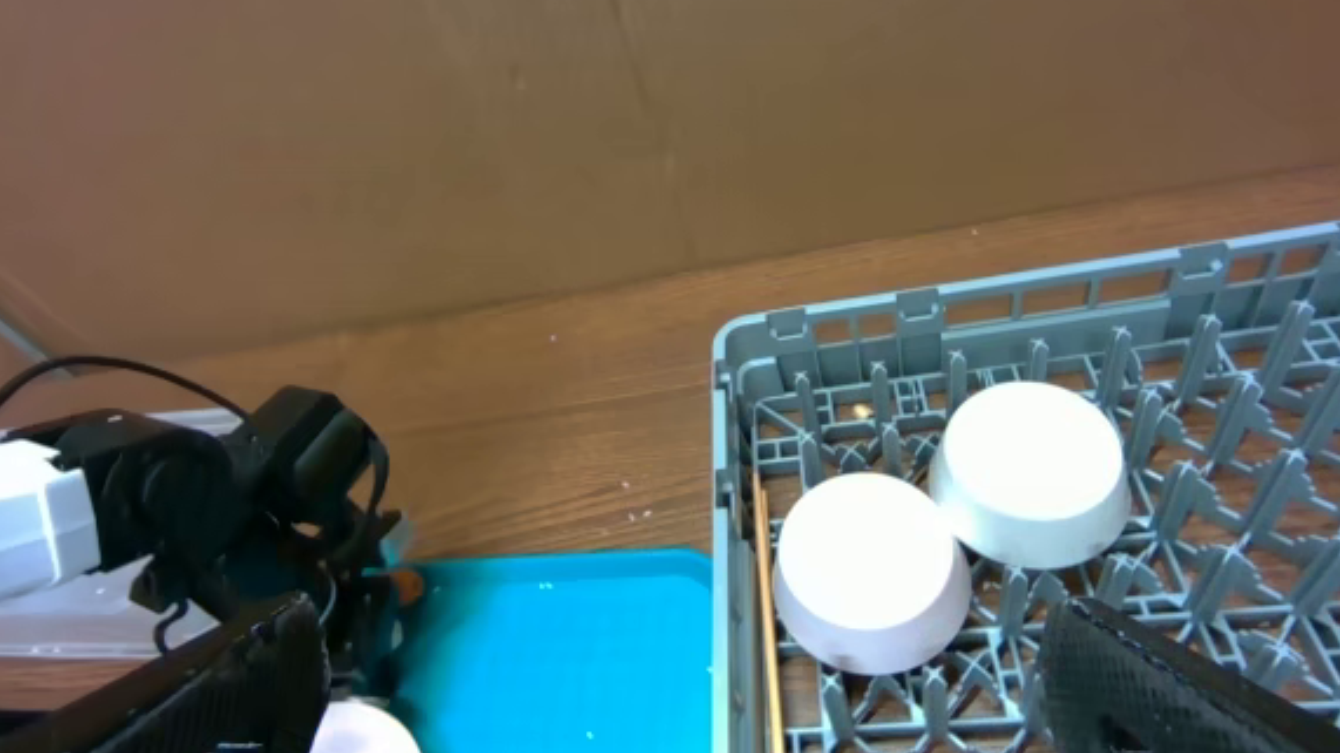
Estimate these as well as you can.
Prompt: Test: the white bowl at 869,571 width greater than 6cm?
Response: yes

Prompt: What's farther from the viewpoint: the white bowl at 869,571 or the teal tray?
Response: the teal tray

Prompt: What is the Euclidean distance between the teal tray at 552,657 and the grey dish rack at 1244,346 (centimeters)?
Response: 54.7cm

